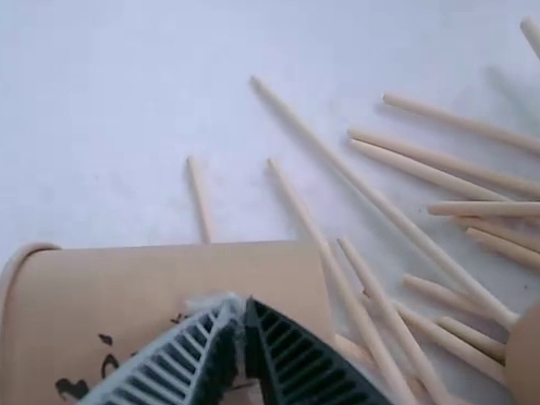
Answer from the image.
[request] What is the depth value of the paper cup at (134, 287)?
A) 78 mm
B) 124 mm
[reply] B
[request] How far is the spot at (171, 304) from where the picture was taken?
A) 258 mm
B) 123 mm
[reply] B
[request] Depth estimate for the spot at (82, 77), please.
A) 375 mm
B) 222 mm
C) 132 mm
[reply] B
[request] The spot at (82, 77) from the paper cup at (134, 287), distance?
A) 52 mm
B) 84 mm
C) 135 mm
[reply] C
